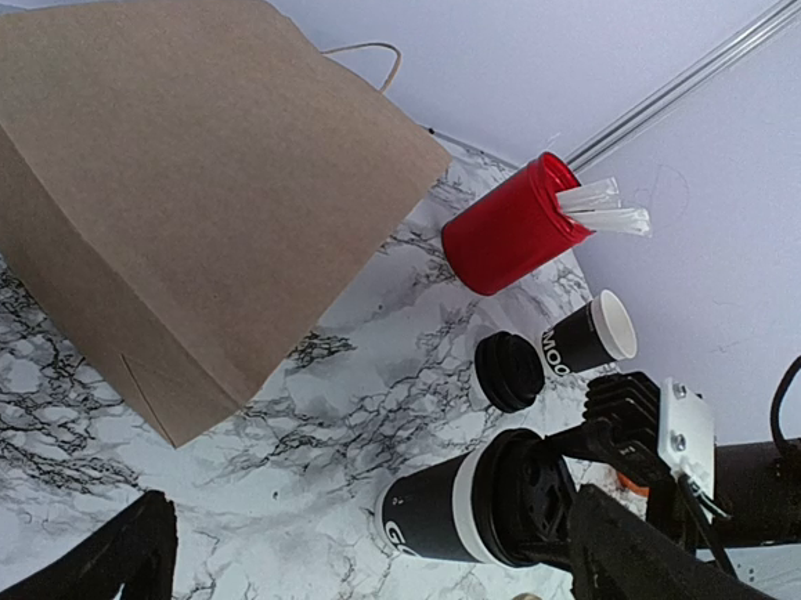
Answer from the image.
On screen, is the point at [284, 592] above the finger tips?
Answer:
no
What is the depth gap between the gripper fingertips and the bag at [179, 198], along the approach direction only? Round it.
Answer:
15cm
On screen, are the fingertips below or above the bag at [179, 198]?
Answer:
below
